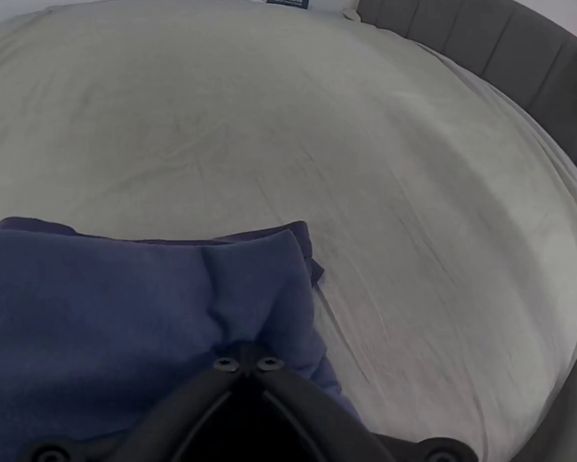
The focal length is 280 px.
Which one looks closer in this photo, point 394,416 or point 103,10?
point 394,416

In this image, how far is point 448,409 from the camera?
0.384 feet

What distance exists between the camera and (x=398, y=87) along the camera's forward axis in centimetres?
37.4

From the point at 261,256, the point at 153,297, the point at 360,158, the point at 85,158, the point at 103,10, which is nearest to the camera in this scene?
the point at 153,297

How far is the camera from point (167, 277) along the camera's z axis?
99mm

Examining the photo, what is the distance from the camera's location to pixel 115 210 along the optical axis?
5.25 inches

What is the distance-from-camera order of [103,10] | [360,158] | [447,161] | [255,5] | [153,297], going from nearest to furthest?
[153,297] → [360,158] → [447,161] → [103,10] → [255,5]

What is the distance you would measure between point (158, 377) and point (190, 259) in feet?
0.158

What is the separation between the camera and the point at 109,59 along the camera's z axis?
0.773ft

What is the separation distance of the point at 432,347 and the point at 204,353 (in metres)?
0.121

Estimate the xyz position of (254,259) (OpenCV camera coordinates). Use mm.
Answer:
(-14, 12, 115)

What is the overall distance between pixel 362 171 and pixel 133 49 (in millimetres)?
306

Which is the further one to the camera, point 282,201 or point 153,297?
point 282,201

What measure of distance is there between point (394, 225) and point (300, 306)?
0.105 metres

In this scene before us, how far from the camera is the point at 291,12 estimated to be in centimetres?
65.4

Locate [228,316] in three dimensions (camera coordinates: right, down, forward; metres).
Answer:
(-0.023, 0.033, 0.104)

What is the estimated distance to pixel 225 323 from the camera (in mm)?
104

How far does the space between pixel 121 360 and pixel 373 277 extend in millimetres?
131

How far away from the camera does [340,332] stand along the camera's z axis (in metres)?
0.131

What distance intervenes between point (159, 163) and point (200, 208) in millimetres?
47

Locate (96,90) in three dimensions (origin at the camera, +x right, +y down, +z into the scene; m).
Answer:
(-0.171, -0.129, 0.194)

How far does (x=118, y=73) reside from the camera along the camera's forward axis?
0.716ft
